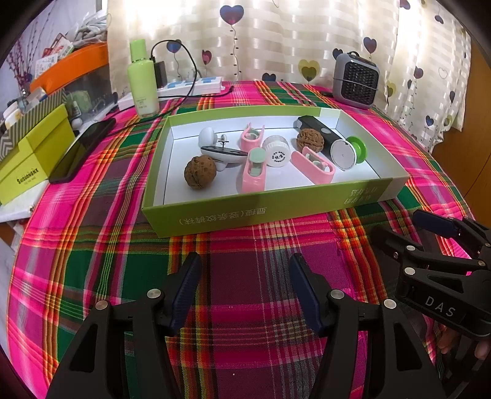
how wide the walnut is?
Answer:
2.8 cm.
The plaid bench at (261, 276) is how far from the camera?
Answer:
11.9 cm.
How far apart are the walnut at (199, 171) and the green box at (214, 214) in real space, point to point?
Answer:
4.6 cm.
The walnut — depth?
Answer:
14.8 cm.
